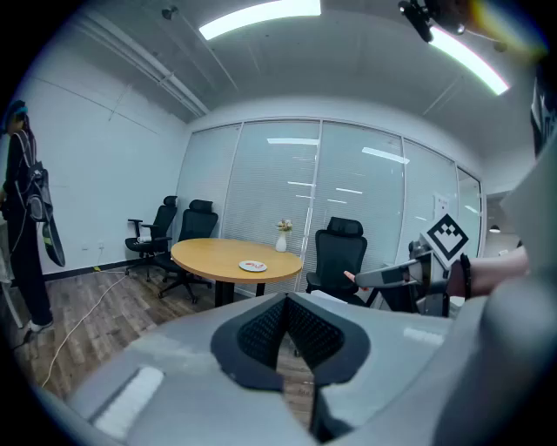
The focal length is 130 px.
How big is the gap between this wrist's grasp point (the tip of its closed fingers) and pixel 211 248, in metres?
0.960

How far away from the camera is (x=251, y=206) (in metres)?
1.540

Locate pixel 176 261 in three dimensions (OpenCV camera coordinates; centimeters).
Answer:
(-54.8, 19.9, 57.5)

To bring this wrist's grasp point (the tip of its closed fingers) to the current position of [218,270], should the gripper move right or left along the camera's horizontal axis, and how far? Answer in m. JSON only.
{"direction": "left", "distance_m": 0.297}

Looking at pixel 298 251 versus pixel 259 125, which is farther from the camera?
pixel 259 125

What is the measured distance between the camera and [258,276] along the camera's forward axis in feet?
1.943

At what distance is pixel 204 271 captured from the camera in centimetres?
52.8

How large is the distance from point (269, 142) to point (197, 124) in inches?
62.24

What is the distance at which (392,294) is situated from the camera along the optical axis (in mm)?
160

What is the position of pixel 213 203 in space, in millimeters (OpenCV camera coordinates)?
(-901, -283, 1662)

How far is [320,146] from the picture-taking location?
1.362 meters

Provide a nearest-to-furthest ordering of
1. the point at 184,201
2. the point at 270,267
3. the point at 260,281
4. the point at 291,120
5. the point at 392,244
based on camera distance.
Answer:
the point at 260,281 → the point at 270,267 → the point at 392,244 → the point at 291,120 → the point at 184,201

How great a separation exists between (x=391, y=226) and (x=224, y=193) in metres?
2.042

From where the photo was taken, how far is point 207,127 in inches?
67.70

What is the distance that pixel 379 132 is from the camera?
120.4cm

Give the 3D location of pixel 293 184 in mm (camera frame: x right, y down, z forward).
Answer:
(153, -447, 1427)

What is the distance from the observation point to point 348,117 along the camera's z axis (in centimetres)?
128.3

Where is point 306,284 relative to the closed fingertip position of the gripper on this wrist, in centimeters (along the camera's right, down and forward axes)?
(29.0, 62.0, 126.6)

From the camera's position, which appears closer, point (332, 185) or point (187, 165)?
point (332, 185)

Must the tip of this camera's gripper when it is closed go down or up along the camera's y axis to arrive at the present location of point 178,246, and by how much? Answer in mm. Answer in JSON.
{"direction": "down", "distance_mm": 105}

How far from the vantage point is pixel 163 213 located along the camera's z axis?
165.0 centimetres

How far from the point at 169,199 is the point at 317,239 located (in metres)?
2.241

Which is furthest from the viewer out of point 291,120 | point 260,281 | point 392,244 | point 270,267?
point 291,120

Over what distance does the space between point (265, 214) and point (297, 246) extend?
1.646ft

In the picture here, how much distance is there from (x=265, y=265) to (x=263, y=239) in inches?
29.13

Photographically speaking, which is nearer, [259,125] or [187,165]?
[259,125]

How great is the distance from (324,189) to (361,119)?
3.636 ft
